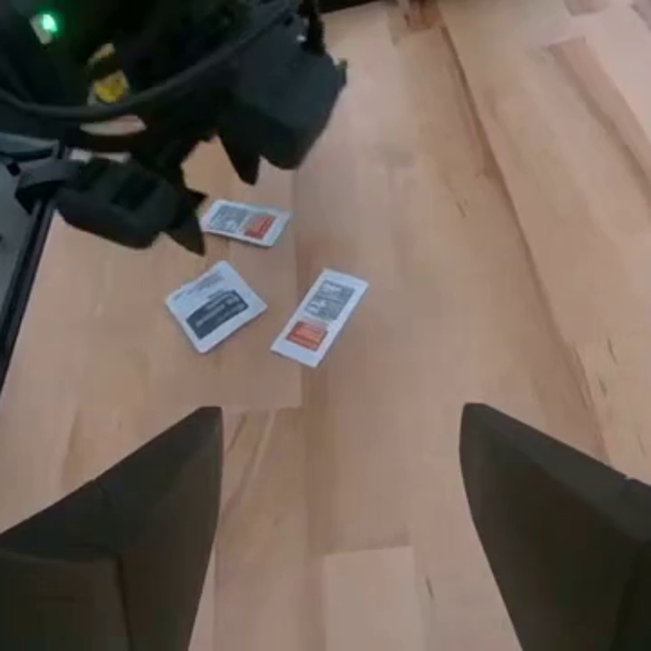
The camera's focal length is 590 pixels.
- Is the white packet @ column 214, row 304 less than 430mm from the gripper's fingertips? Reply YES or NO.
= YES.
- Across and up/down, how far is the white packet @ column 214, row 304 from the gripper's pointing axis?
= Left 59mm and down 59mm.
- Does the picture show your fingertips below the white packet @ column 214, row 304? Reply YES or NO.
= YES.
